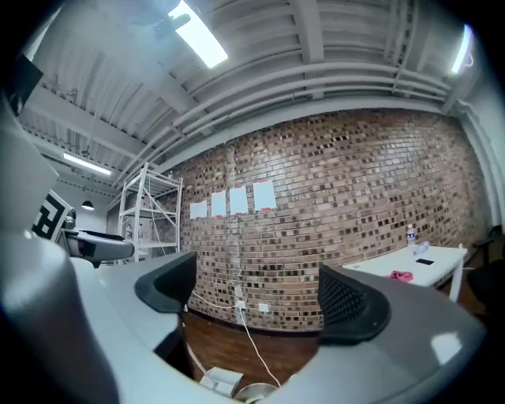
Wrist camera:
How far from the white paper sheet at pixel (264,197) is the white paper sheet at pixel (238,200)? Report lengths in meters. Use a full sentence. As the crow flies, the white paper sheet at pixel (238,200) to the white paper sheet at pixel (264,197) is 0.291 m.
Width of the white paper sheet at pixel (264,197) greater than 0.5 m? No
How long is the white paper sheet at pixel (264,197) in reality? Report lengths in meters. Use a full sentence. The true length of the white paper sheet at pixel (264,197), not its pixel size, is 0.312 m.
